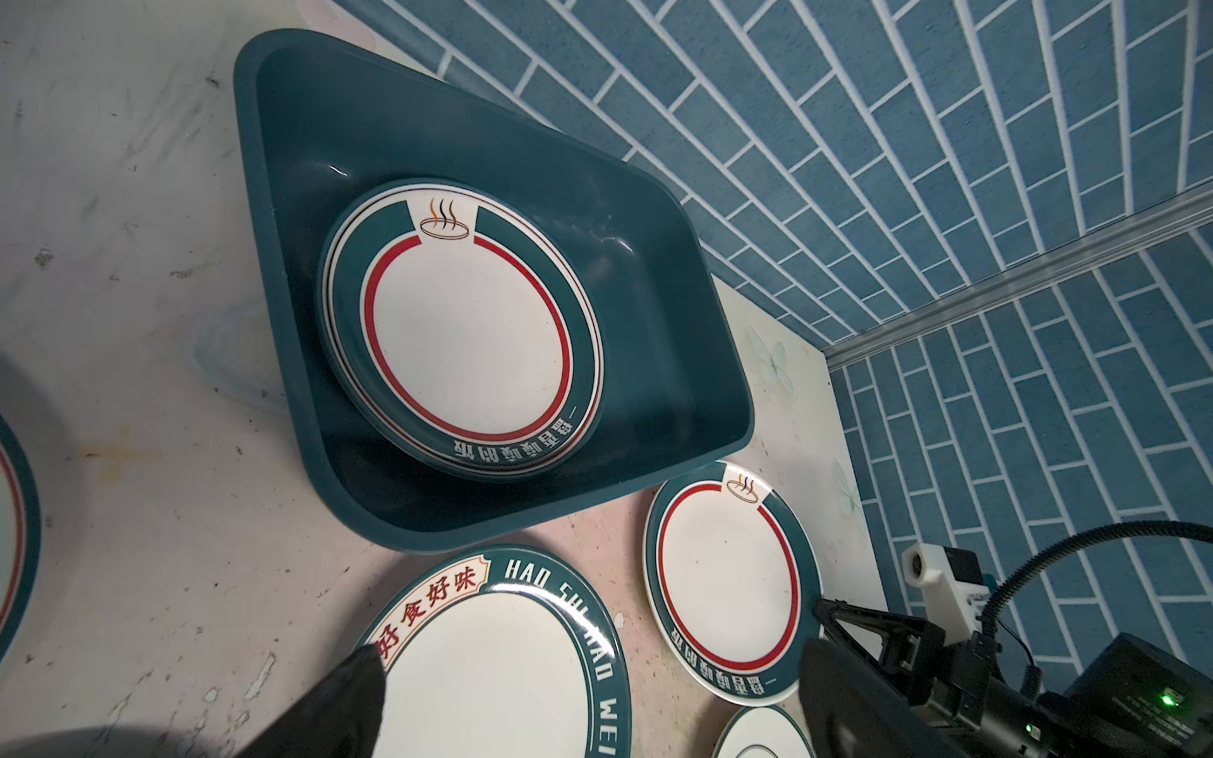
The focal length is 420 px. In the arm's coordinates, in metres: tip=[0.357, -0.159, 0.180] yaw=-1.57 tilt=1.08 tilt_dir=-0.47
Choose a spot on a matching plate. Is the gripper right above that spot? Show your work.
Matching plate: at (461, 338)
Going straight down, the gripper lands at: (364, 645)
Offset right in the image ~ 0.020 m
Offset up in the image ~ 0.169 m
Image right, in the arm's axes = (cos(yaw), sin(yaw)) = (cos(-1.57), sin(-1.57)) = (0.001, -1.000)
Image up, in the arm's axes = (-sin(yaw), cos(yaw)) = (1.000, 0.001)
Move = offset right * image right + offset up * image up = 0.020 * (0.001, -1.000) + 0.169 * (1.000, 0.001) = (0.169, -0.020) m
New position = tip + move = (0.357, -0.159) + (0.169, -0.020) = (0.526, -0.179) m
Distance to move = sqrt(0.169**2 + (-0.020)**2) = 0.170 m
Lined up (within 0.02 m)? 0.170 >= 0.02, so no
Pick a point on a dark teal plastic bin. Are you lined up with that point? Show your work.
Dark teal plastic bin: at (347, 122)
Going straight down, the gripper lands at: (364, 645)
Offset right in the image ~ -0.073 m
Offset up in the image ~ 0.257 m
Image right, in the arm's axes = (cos(yaw), sin(yaw)) = (cos(-1.57), sin(-1.57)) = (0.001, -1.000)
Image up, in the arm's axes = (-sin(yaw), cos(yaw)) = (1.000, 0.001)
Move = offset right * image right + offset up * image up = -0.073 * (0.001, -1.000) + 0.257 * (1.000, 0.001) = (0.257, 0.073) m
New position = tip + move = (0.357, -0.159) + (0.257, 0.073) = (0.614, -0.086) m
Distance to move = sqrt(0.257**2 + 0.073**2) = 0.267 m
Lined up (within 0.02 m)? 0.267 >= 0.02, so no
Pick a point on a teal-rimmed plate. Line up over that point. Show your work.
Teal-rimmed plate: at (730, 561)
Going straight down, the gripper lands at: (364, 645)
Offset right in the image ~ 0.278 m
Offset up in the image ~ 0.053 m
Image right, in the arm's axes = (cos(yaw), sin(yaw)) = (cos(-1.57), sin(-1.57)) = (0.001, -1.000)
Image up, in the arm's axes = (-sin(yaw), cos(yaw)) = (1.000, 0.001)
Move = offset right * image right + offset up * image up = 0.278 * (0.001, -1.000) + 0.053 * (1.000, 0.001) = (0.053, -0.278) m
New position = tip + move = (0.357, -0.159) + (0.053, -0.278) = (0.410, -0.437) m
Distance to move = sqrt(0.053**2 + (-0.278)**2) = 0.283 m
Already lined up (within 0.02 m)? 0.283 >= 0.02, so no
